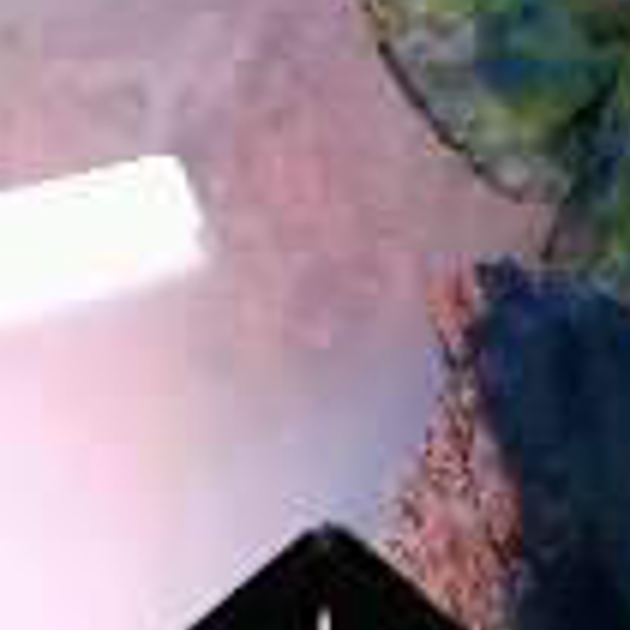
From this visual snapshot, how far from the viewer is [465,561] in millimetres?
573

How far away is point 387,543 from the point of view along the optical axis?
560 millimetres

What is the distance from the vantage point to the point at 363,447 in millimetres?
570

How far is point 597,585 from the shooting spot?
59.8 cm

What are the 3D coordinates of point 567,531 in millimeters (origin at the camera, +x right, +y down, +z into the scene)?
(105, 90, 599)

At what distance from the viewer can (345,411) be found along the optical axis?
573mm

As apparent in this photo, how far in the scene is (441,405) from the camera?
592 millimetres

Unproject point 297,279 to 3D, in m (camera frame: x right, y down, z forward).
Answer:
(-0.007, -0.015, 0.585)

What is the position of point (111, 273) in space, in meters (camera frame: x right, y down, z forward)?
(-0.078, -0.016, 0.552)

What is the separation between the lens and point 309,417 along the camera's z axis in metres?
0.56

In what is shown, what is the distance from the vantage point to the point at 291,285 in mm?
582

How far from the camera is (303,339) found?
57.6 centimetres
